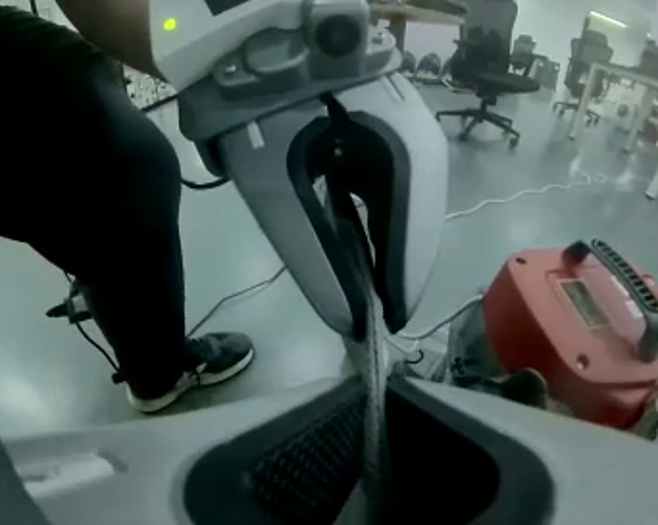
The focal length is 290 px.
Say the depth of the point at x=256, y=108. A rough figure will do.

It's 0.11 meters away.

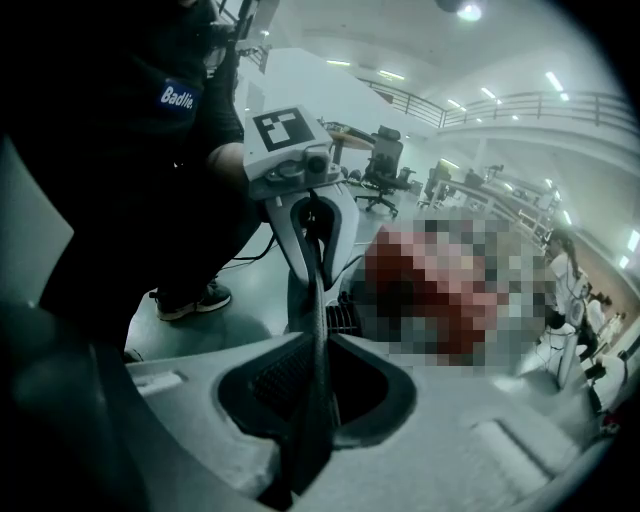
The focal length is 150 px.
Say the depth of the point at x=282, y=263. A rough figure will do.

It's 0.75 meters away.

